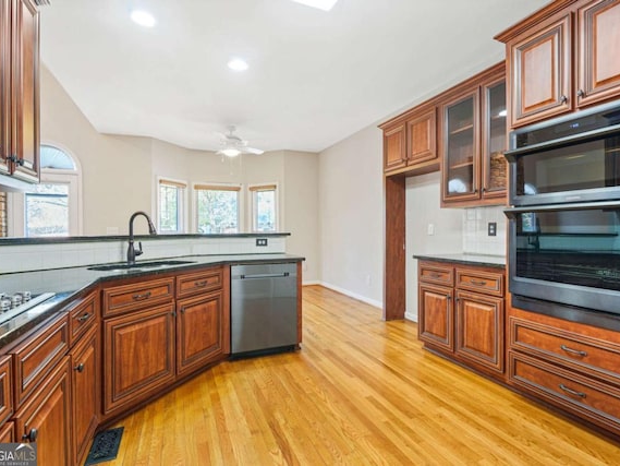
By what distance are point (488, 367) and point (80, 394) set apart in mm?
2559

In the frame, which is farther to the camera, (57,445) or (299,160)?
(299,160)

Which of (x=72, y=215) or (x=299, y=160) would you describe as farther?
(x=299, y=160)

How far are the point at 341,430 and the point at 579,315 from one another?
149 centimetres

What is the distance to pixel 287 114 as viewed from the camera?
4592mm

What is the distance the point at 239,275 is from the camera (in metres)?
2.90

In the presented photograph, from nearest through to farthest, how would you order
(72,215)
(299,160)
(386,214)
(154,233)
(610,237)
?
(610,237), (154,233), (386,214), (72,215), (299,160)

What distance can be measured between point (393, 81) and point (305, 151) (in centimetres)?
330

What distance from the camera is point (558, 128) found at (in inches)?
77.6

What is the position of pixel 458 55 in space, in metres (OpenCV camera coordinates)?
(1.33, -1.59, 3.01)

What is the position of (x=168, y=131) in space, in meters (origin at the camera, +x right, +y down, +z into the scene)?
(-2.24, -1.61, 5.42)

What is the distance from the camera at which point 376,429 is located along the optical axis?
1.95 metres

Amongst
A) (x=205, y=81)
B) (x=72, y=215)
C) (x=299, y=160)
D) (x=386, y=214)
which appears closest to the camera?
(x=205, y=81)

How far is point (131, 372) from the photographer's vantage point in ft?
6.76

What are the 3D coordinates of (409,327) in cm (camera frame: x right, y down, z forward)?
(115, 109, 390)

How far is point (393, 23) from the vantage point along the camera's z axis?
8.26 feet

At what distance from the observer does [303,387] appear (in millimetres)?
2476

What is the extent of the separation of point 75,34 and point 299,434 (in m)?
3.36

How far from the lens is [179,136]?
225 inches

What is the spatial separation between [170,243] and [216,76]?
1.77 metres

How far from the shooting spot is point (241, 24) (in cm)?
256

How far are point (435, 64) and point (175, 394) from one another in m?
3.53
